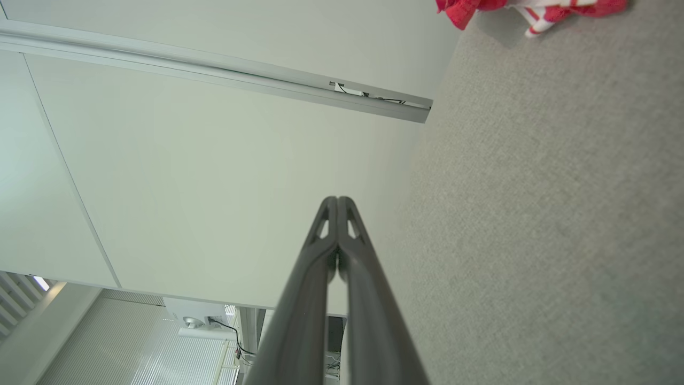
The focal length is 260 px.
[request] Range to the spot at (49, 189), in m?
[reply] ~0.836 m
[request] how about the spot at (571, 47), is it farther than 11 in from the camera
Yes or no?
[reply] no
